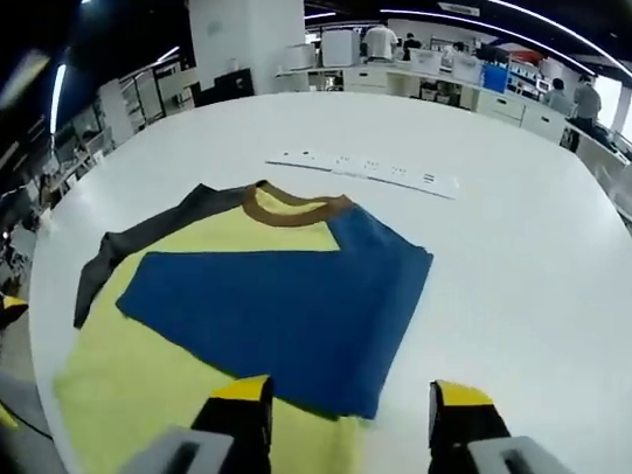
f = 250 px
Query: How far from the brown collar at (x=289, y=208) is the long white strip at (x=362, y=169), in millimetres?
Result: about 130 mm
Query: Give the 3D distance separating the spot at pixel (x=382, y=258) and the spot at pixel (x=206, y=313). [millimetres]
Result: about 163 mm
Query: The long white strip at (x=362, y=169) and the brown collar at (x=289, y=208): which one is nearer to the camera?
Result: the brown collar
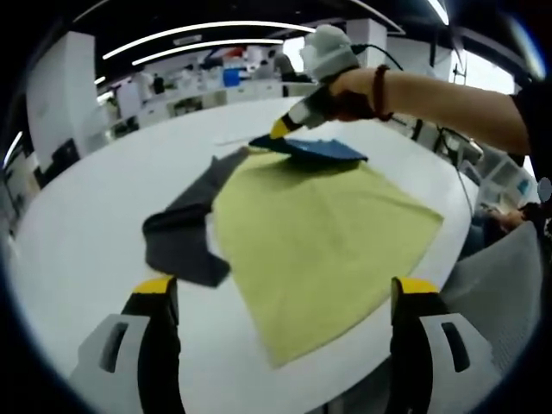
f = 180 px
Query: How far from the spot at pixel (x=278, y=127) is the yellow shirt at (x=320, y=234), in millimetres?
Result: about 171 mm
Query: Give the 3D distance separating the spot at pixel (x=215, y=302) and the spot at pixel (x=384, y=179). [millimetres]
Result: about 390 mm
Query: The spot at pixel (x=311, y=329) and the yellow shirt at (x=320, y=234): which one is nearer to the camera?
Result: the spot at pixel (x=311, y=329)
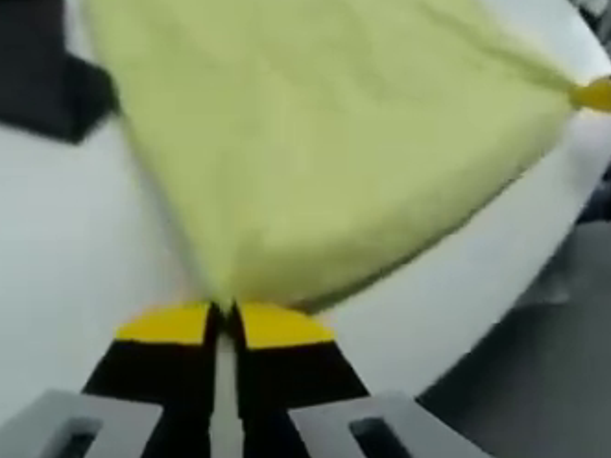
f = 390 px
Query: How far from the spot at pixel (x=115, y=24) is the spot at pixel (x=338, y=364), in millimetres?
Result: about 195 mm
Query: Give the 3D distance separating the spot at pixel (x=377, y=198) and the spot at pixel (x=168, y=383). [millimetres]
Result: about 134 mm
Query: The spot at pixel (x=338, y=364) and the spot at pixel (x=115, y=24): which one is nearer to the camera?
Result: the spot at pixel (x=338, y=364)
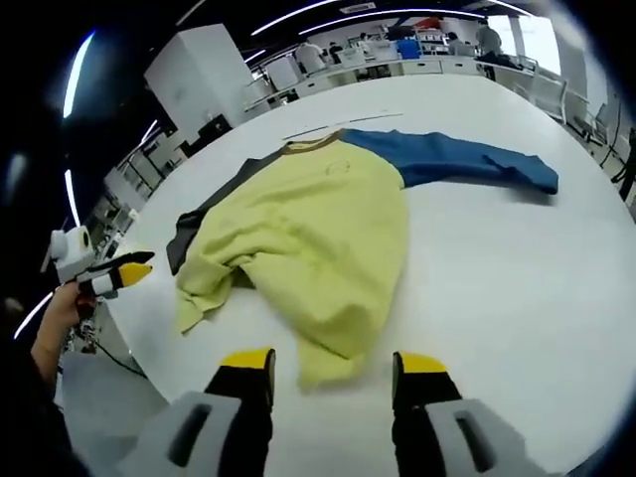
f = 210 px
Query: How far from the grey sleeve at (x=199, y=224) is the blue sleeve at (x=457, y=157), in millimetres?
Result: about 438 mm
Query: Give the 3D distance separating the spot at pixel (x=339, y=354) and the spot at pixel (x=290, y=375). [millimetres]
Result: about 43 mm
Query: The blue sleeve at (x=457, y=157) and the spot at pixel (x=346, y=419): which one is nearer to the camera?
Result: the spot at pixel (x=346, y=419)
